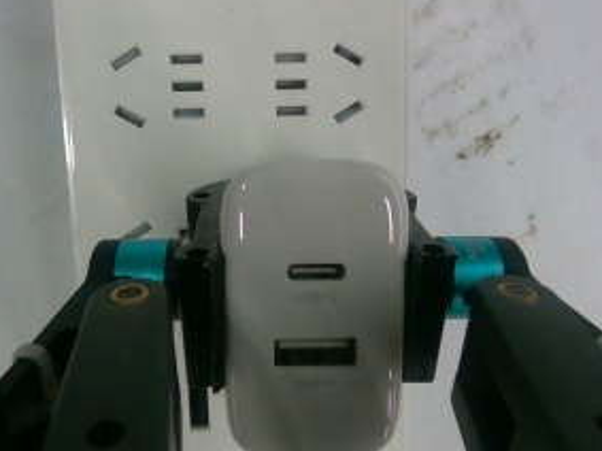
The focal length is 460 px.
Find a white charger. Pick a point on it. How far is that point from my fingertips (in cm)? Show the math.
Where the fingertips would meet: at (295, 273), depth ≈ 11.2 cm
White charger: at (313, 226), depth ≈ 8.4 cm
Ahead = object depth - fingertip depth = 8.4 - 11.2 = -2.8 cm
Right of the fingertips ≈ 0.1 cm
Down from the fingertips ≈ -1.0 cm
Total distance = sqrt(ahead^2 + right^2 + down^2) = sqrt((-2.8)^2 + 0.1^2 + (-1.0)^2) = 3.0 cm
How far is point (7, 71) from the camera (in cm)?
13.6
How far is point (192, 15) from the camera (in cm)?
11.0
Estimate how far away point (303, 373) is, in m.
0.09
